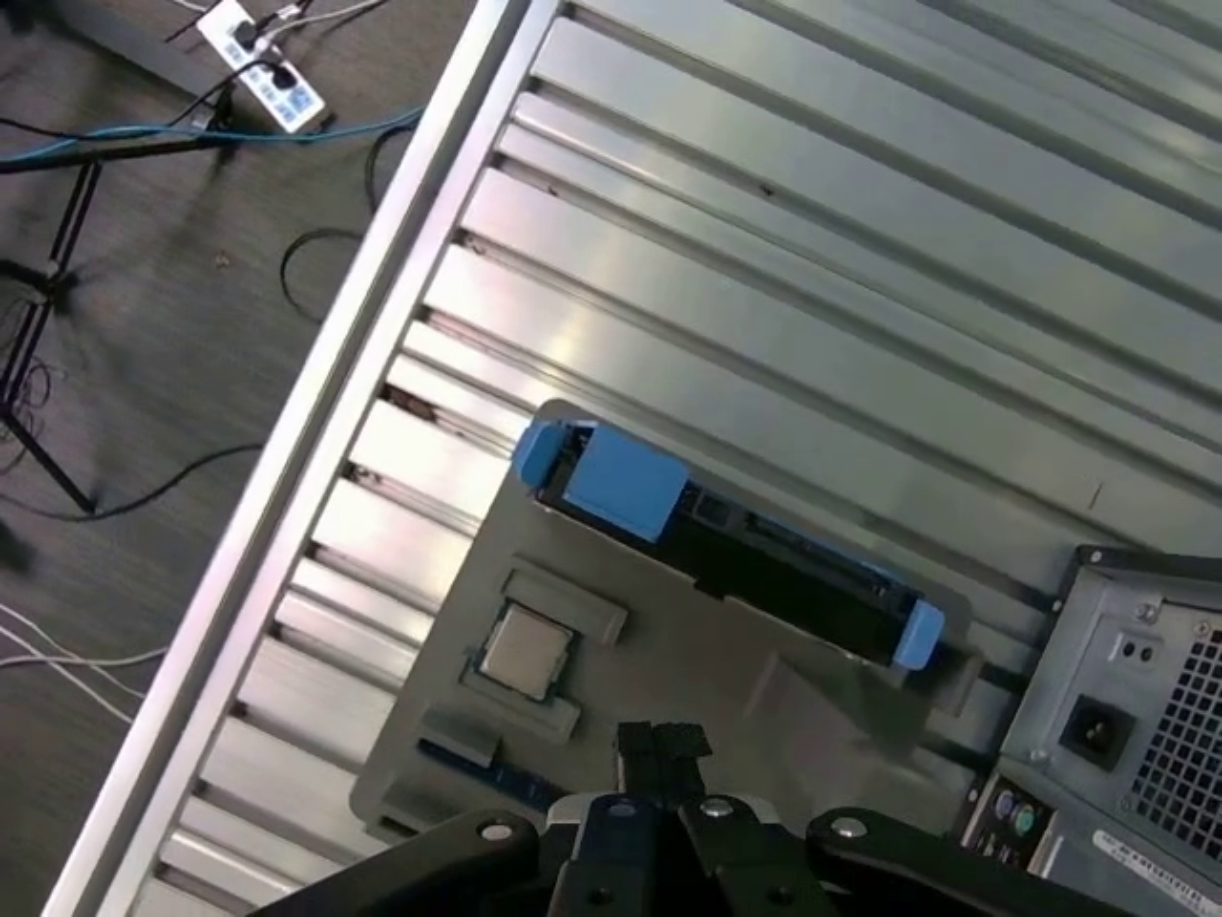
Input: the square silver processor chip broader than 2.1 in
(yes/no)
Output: no
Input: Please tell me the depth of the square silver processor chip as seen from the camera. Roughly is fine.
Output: 13 in
